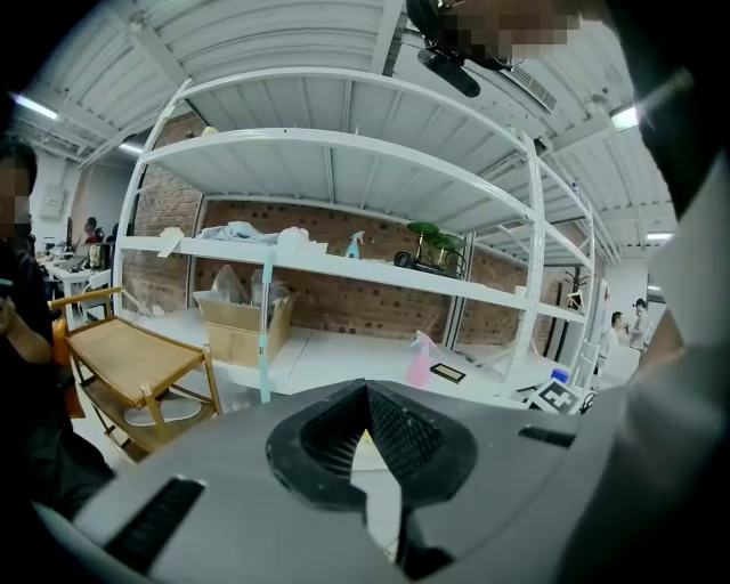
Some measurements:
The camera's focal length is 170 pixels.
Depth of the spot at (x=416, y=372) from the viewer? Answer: Close to 61.7 cm.
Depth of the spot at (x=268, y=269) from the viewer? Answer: Close to 45.0 cm.
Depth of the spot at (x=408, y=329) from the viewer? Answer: Close to 126.8 cm.
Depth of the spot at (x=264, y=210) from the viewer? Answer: Close to 103.4 cm.
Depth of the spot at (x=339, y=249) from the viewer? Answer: Close to 113.6 cm.
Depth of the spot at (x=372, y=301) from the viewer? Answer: Close to 120.7 cm.
